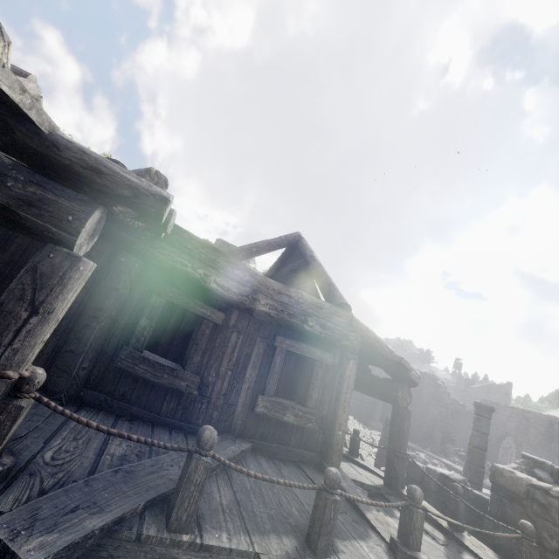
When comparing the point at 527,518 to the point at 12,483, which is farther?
the point at 527,518

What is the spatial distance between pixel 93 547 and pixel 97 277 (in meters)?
3.38

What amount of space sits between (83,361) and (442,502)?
867 centimetres

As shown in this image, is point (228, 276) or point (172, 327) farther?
point (172, 327)

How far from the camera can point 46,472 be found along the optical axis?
2.40 m

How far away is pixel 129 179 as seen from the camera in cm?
250

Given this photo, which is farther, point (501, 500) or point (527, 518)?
point (501, 500)

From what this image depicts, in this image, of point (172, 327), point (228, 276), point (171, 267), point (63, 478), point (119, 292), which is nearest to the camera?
point (63, 478)

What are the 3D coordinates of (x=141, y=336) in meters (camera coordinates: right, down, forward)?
(-2.20, 0.91, 4.45)

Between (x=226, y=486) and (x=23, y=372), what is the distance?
8.36 ft

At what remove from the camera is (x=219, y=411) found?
4.75 meters

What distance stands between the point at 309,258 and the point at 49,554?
775cm

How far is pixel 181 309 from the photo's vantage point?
35.4ft

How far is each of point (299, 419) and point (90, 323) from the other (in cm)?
387

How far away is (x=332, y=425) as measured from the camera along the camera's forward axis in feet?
18.2

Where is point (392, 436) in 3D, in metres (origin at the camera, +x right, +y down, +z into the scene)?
(2.61, 3.62, 6.45)

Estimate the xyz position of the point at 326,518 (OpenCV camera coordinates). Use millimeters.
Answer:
(486, 2484, 2906)

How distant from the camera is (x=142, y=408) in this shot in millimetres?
4332

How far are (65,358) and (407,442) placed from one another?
6898 mm

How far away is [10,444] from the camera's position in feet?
8.35

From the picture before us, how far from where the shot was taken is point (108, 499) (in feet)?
7.48

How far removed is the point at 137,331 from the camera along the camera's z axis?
4.44 meters

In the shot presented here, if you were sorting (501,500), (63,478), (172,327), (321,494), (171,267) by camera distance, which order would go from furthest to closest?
(172,327) → (501,500) → (171,267) → (321,494) → (63,478)
